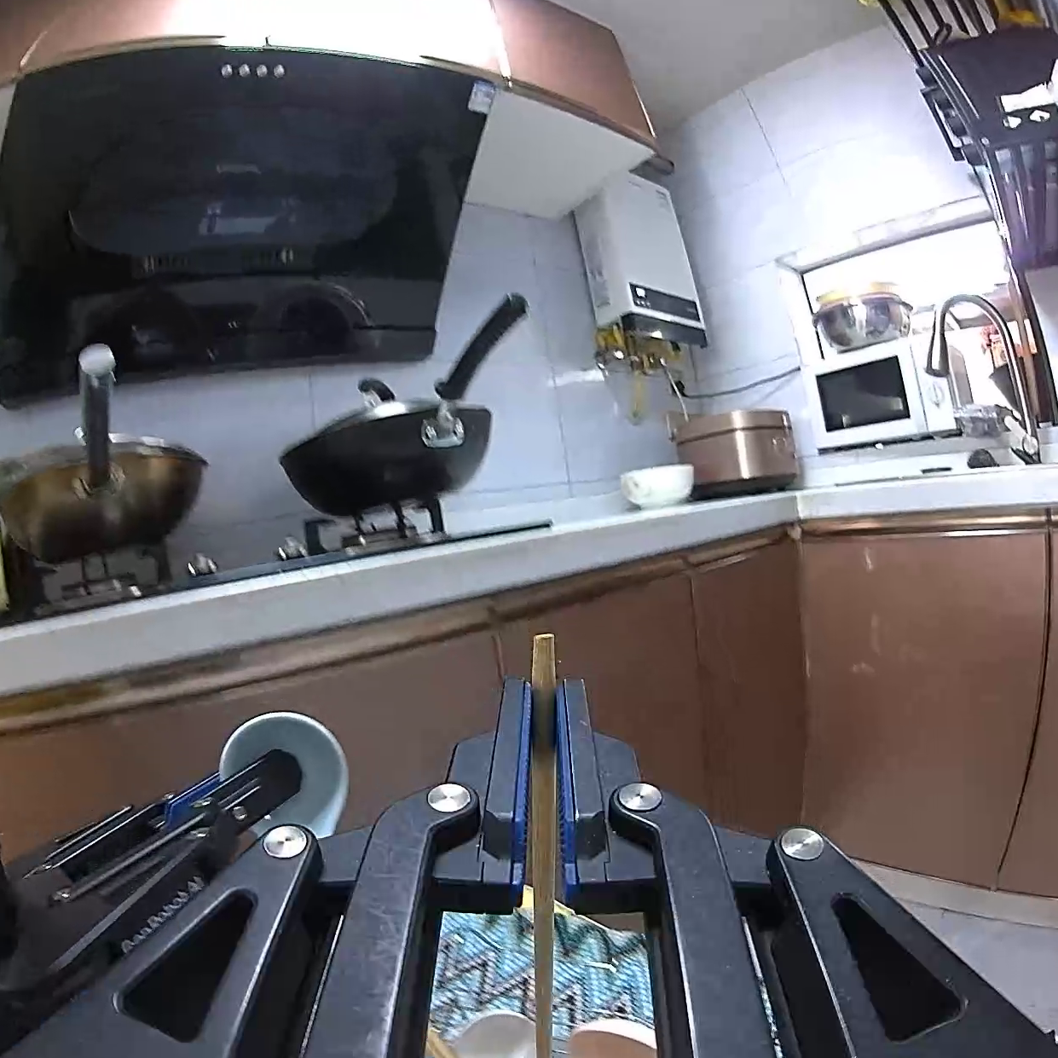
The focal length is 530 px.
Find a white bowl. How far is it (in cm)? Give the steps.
Position in the image: (659, 484)
Edge pixels: (622, 492), (694, 482)
Span in the image = √((694 − 622)² + (492 − 482)²) = 73 px
Real span ≈ 17.2 cm
Depth = focal length × real span / span in the image = 530 × 17.2 / 73 = 124.9 cm
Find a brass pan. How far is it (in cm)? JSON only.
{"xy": [100, 499], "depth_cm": 41.1}
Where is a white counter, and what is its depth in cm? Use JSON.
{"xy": [361, 576], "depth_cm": 40.5}
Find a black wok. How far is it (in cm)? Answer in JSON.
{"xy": [386, 465], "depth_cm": 63.3}
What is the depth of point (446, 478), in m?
0.695
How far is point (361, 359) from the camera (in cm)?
93.6
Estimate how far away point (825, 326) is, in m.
1.150
